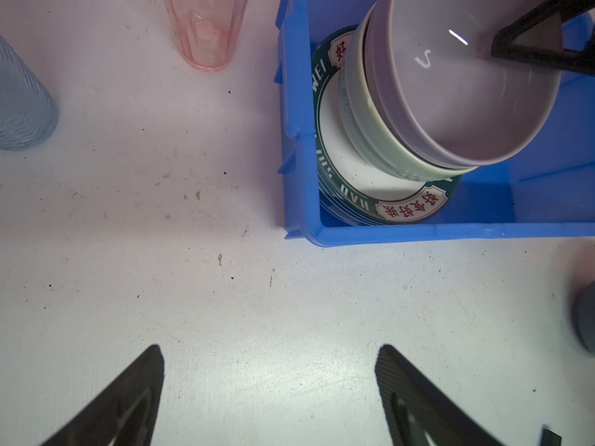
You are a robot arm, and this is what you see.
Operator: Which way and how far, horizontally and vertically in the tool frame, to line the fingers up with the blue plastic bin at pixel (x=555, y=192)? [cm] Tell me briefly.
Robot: Shift 35.3 centimeters right and 2.4 centimeters down.
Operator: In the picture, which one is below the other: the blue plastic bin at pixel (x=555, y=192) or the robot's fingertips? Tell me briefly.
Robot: In the picture, the robot's fingertips are below the blue plastic bin at pixel (x=555, y=192).
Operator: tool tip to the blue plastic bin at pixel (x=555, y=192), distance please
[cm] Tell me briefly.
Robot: That's about 41.8 centimeters.
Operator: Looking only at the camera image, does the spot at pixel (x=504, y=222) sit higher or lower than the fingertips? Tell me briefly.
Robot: The spot at pixel (x=504, y=222) is higher in the camera image.
